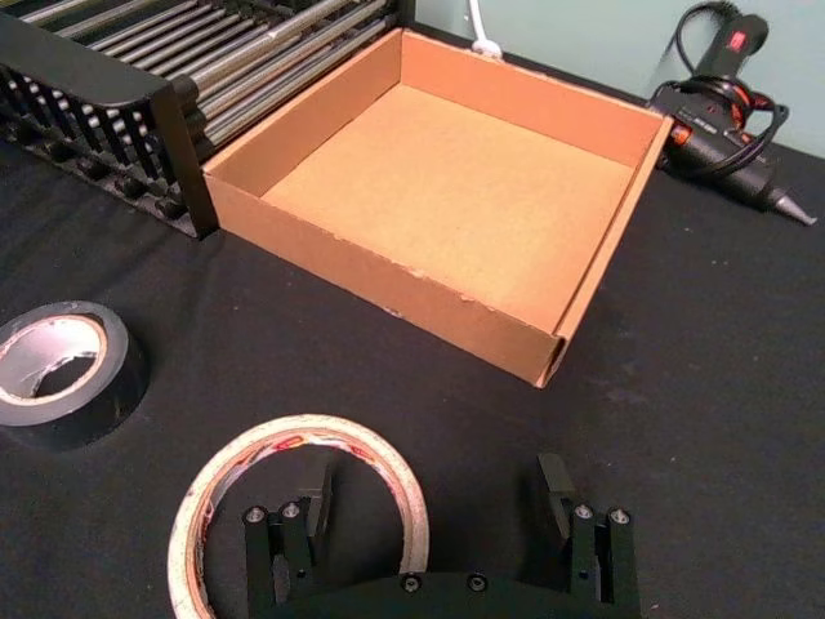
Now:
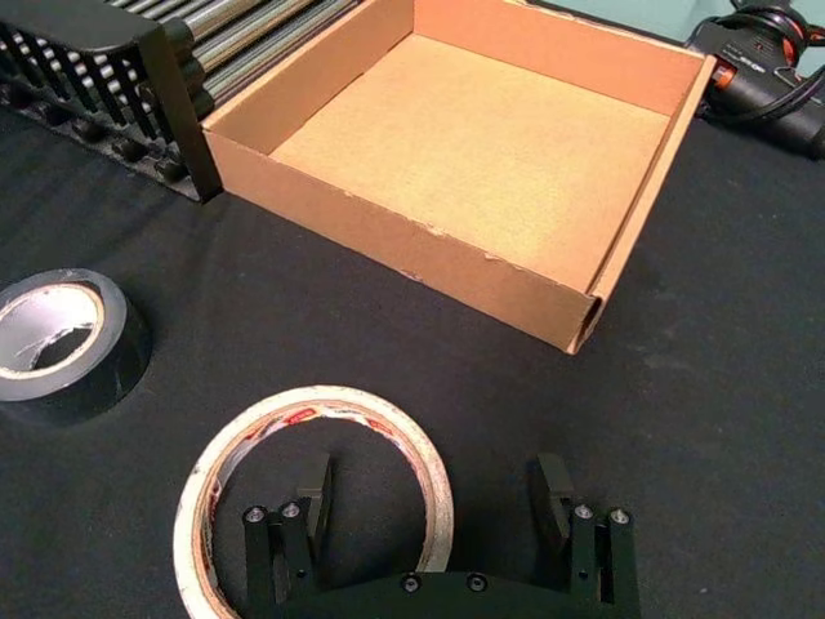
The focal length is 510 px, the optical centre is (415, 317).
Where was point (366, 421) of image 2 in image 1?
[350, 448]
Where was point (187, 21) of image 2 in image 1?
[193, 77]
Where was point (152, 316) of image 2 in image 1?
[150, 346]
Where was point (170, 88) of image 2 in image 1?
[175, 136]
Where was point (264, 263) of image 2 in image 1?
[257, 298]
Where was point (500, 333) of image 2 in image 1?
[475, 367]
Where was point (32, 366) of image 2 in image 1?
[34, 393]
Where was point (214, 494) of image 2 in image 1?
[207, 515]
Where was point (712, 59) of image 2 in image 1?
[669, 120]
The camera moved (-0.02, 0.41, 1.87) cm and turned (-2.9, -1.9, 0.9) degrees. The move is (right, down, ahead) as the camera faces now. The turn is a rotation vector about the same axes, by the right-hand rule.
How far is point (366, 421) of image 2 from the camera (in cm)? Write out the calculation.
Match in image 1: (350, 448)
Lens distortion: small
Corrected for the turn = (350, 448) rotated by (2.9, 1.9, -0.9) degrees = (370, 421)
Disparity in x = 370 − 366 = 4 px, too small to triangulate
Depth by eye ≈ 19.6 cm
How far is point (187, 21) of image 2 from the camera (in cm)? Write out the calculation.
Match in image 1: (193, 77)
Lens distortion: small
Corrected for the turn = (193, 77) rotated by (2.9, 1.9, -0.9) degrees = (204, 52)
Disparity in y = 52 − 21 = 31 px
Pixels from centre = 52 − 317 = -265 px
Depth = (focal length × move down − pixels from centre × move ahead) ÷ disparity = (510 × 0.41 − (-265) × 1.87) ÷ 31 = (209.1 − (-495.55)) ÷ 31 = 704.65 ÷ 31 = 22.7 cm
